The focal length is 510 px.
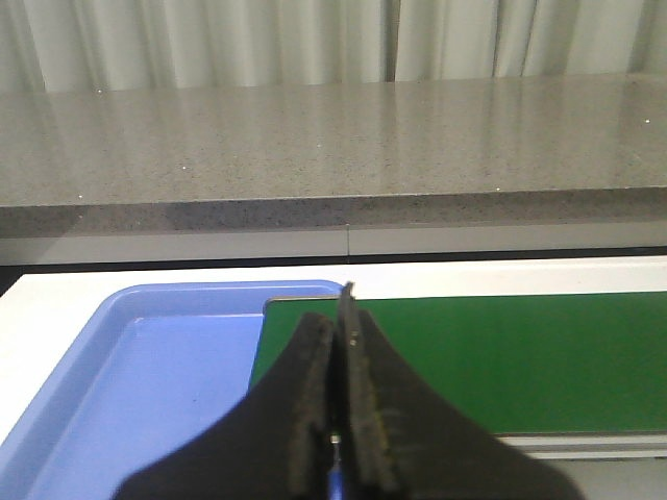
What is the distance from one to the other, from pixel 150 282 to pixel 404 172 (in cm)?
34.8

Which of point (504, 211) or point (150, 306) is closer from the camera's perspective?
point (150, 306)

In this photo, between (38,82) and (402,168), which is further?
(38,82)

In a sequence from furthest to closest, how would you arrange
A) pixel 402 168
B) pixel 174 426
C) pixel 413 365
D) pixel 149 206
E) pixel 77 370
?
pixel 402 168 > pixel 149 206 > pixel 77 370 > pixel 174 426 > pixel 413 365

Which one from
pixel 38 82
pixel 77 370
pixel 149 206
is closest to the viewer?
pixel 77 370

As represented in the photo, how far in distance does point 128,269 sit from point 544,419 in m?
0.52

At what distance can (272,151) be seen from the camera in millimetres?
764

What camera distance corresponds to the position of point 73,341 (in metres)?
0.48

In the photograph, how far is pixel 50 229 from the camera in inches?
24.68

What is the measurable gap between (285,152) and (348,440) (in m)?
0.69

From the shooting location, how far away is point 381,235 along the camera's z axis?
2.078 feet

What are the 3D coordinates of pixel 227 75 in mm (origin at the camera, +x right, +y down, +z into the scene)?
(-256, -364, 1232)

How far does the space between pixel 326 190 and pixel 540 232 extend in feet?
0.87

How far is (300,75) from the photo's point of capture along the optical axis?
121.6 centimetres

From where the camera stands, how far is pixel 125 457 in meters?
0.40

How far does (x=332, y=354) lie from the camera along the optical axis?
0.11 m

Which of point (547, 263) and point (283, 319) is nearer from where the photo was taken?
point (283, 319)

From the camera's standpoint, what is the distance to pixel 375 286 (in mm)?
601

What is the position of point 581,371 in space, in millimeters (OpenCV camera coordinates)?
(177, 104, 370)

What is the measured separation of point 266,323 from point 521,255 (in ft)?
1.20

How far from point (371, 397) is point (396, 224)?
1.796ft

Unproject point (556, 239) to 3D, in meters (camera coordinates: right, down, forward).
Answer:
(0.272, 0.015, 0.631)

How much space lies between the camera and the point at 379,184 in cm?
63.4
